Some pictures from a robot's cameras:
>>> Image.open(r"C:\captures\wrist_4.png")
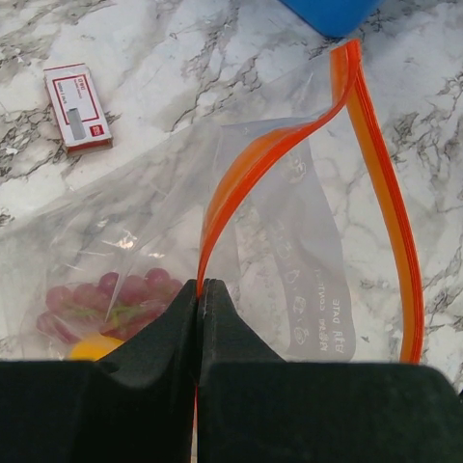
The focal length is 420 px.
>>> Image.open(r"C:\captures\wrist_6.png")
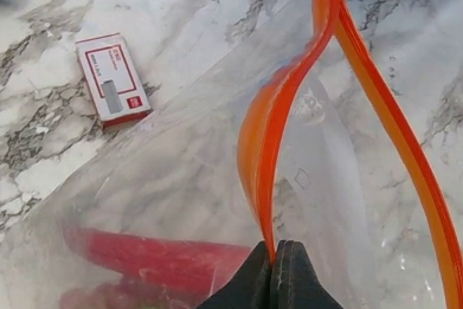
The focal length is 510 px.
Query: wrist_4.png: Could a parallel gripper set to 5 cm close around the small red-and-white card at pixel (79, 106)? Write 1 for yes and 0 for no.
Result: 1
